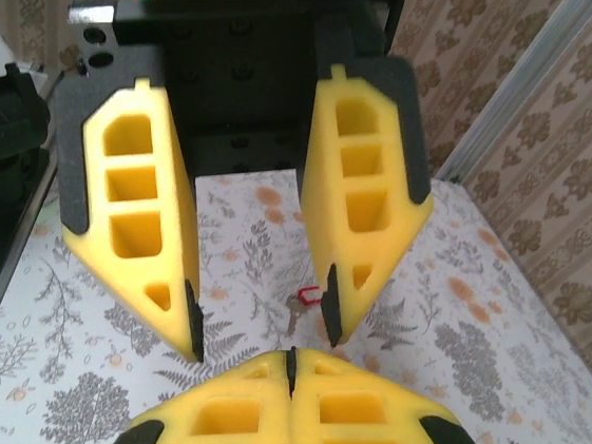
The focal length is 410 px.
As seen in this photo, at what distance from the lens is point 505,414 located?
46.3 cm

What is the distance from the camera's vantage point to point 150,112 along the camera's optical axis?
96 mm

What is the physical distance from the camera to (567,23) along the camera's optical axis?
0.69 meters

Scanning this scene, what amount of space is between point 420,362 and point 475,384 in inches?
2.77

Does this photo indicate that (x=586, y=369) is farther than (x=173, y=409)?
Yes

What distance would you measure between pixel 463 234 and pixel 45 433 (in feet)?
2.09

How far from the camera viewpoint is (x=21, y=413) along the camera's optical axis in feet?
0.98

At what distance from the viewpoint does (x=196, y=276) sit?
0.372ft

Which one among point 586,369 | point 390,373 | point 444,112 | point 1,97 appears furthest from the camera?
point 444,112

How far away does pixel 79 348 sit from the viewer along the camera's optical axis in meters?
0.35

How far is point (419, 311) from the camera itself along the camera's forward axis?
53.3cm

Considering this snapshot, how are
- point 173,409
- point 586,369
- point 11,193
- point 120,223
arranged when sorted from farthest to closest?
point 586,369, point 11,193, point 120,223, point 173,409

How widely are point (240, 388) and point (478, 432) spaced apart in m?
0.45

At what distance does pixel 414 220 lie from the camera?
9.9 centimetres

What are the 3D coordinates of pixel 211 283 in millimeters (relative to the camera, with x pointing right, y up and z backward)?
(-92, -66, -447)

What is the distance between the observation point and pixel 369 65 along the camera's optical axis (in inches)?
4.12

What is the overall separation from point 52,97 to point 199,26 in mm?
588

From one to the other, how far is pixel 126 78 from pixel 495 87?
0.84m

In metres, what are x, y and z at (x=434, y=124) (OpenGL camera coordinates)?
(0.277, 0.195, -0.828)

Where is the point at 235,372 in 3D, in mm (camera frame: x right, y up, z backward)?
(-12, -29, -80)

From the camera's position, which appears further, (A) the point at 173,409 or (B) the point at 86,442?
(B) the point at 86,442

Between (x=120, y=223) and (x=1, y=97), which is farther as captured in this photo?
(x=1, y=97)
